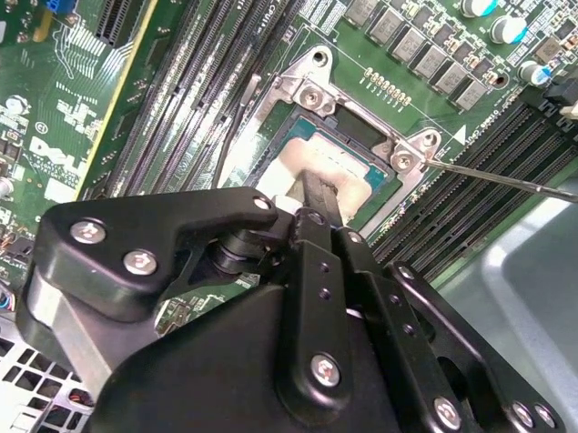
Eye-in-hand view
Q: is the camera less than 8.7 in away from the cpu at column 289, row 162
A: Yes.
Q: Estimate the camera's range to point column 394, row 353. Give it in inches. Number only.
A: 3.1
Q: How far back from the lens is point column 381, row 48, in inches? Number only.
A: 5.2
Q: Work out how far point column 19, row 51 is from the camera's viewpoint. Give it in inches. Number only.
A: 5.4
Q: At what distance from the camera does point column 522, row 60 appear, in inches? Number only.
A: 5.2
Q: From where this photo was taken, how far away is point column 316, row 95, in inches? Number only.
A: 5.4
Q: How far back from the lens is point column 563, row 55, in inches? Number only.
A: 5.2
